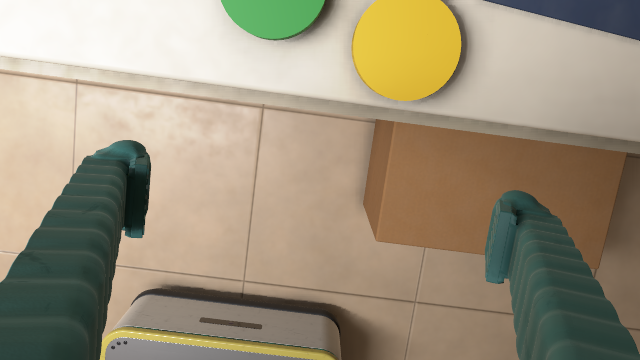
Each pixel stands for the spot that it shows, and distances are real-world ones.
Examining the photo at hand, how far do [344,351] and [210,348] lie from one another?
1.440 feet

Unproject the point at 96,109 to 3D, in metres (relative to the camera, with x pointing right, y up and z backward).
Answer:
(-0.542, 0.171, -1.277)

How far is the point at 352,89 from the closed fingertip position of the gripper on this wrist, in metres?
0.24

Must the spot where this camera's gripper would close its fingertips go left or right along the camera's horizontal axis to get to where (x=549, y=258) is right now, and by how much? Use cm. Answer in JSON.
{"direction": "right", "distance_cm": 8.5}

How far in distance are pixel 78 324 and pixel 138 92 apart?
1247 mm

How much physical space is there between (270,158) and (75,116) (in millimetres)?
483

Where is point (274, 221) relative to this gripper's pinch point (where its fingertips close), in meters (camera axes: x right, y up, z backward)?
(-0.115, -0.090, -1.031)

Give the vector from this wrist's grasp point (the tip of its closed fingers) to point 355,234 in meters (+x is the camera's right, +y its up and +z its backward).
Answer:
(0.090, -0.124, -1.039)

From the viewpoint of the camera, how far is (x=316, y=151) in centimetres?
129.9

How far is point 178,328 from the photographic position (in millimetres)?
1128

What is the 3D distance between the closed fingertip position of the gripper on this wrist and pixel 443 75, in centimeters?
24.9

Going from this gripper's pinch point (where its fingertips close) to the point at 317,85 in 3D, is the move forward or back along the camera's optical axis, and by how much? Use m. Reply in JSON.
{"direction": "forward", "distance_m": 0.217}

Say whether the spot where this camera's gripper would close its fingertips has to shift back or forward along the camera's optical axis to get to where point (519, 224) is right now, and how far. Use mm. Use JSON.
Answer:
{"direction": "back", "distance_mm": 44}

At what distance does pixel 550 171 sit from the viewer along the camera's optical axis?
1006mm

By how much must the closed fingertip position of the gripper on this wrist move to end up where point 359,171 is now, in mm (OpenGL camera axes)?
(98, 36, -1007)

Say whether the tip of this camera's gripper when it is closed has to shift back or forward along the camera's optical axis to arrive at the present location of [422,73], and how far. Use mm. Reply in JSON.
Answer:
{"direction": "forward", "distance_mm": 189}

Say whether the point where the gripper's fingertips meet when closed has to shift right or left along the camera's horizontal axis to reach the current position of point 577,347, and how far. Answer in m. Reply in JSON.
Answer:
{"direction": "right", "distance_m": 0.061}

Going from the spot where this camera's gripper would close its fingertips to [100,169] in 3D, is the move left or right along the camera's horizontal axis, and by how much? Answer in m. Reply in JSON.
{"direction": "left", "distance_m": 0.102}

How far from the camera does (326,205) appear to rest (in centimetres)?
132.6

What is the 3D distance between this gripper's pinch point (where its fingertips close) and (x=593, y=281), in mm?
158
